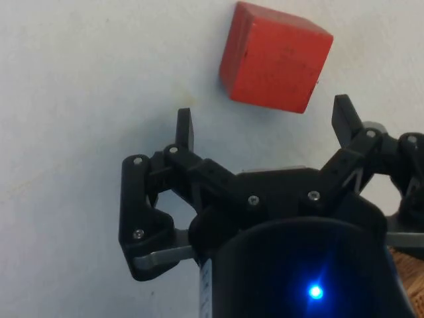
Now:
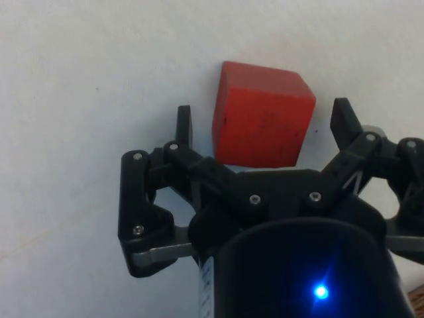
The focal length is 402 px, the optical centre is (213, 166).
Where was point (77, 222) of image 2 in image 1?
[75, 166]
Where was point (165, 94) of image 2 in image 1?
[177, 31]
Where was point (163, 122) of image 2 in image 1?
[172, 61]
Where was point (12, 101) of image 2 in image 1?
[17, 26]
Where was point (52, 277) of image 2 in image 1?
[43, 225]
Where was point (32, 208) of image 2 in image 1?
[28, 147]
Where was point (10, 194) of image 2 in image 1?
[6, 130]
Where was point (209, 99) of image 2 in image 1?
[220, 40]
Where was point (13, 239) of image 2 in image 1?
[4, 181]
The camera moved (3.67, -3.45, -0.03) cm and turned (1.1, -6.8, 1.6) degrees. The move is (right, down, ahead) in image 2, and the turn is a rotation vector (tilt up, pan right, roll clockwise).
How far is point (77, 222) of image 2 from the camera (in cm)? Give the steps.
In image 1: (75, 166)
Lens distortion: small
Without the rotation = (75, 166) rotated by (-1.1, 6.8, -1.6) degrees = (127, 177)
Parallax in x = 127 − 77 = 50 px
Pixels from centre = 127 − 213 = -86 px
Depth = (focal length × move right − pixels from centre × move ahead) ÷ parallax = (402 × 3.67 − (-86) × (-0.03)) ÷ 50 = (1475.34 − 2.58) ÷ 50 = 1472.76 ÷ 50 = 29.5 cm
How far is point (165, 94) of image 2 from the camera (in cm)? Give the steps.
In image 1: (177, 31)
Lens distortion: small
Without the rotation = (177, 31) rotated by (-1.1, 6.8, -1.6) degrees = (221, 40)
Parallax in x = 221 − 165 = 56 px
Pixels from centre = 221 − 213 = 8 px
Depth = (focal length × move right − pixels from centre × move ahead) ÷ parallax = (402 × 3.67 − 8 × (-0.03)) ÷ 56 = (1475.34 − (-0.24)) ÷ 56 = 1475.58 ÷ 56 = 26.3 cm
